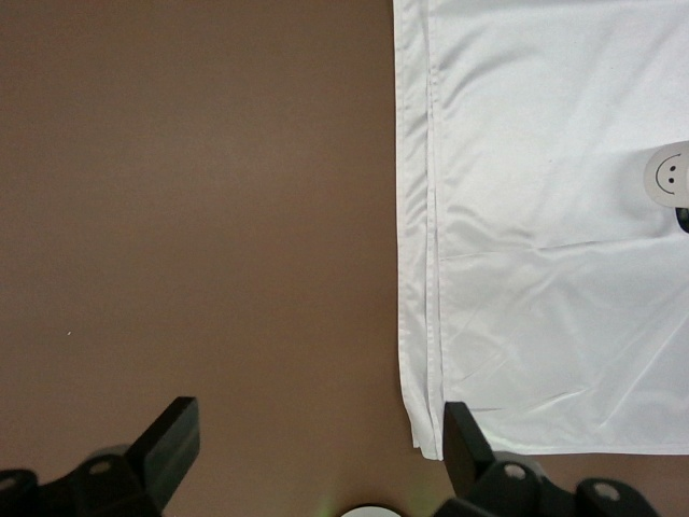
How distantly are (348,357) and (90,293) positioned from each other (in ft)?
1.329

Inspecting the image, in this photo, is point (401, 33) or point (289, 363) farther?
point (289, 363)

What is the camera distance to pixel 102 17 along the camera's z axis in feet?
1.838

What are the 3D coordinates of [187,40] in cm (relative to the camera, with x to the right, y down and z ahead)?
(-21.8, -30.3, 56.3)

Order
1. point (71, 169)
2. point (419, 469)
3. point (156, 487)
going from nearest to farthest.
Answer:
point (156, 487), point (71, 169), point (419, 469)

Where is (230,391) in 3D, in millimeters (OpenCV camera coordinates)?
(-185, 202, 656)

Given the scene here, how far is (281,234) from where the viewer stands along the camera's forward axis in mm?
607

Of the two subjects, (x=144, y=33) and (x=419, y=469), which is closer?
(x=144, y=33)

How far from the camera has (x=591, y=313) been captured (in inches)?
24.21

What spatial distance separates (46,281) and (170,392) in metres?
0.253

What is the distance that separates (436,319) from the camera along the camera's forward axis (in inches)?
24.48

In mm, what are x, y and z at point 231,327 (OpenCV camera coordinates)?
(-177, 99, 636)

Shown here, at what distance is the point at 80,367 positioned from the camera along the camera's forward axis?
0.656 metres

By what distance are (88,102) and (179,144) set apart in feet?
0.453

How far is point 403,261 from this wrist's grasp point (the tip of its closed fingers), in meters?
0.458

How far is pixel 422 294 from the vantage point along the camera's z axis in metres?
0.616

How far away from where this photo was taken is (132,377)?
657 millimetres

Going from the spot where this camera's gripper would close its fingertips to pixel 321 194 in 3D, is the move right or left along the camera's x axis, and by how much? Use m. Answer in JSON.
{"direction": "left", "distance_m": 0.028}

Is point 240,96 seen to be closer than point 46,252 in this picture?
Yes

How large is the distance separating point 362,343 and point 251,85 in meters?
0.402

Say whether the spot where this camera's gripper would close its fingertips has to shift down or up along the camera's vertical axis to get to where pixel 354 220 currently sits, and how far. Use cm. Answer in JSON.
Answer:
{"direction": "up", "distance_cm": 12.4}

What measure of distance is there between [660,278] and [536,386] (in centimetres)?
23.8

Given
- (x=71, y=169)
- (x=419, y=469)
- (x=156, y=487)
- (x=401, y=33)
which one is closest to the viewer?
(x=156, y=487)

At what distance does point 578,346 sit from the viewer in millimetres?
624

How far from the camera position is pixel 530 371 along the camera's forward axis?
2.078ft

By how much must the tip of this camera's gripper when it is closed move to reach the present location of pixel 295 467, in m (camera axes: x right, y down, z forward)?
(-0.075, 0.273, 0.515)

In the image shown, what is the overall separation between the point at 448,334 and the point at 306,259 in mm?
240
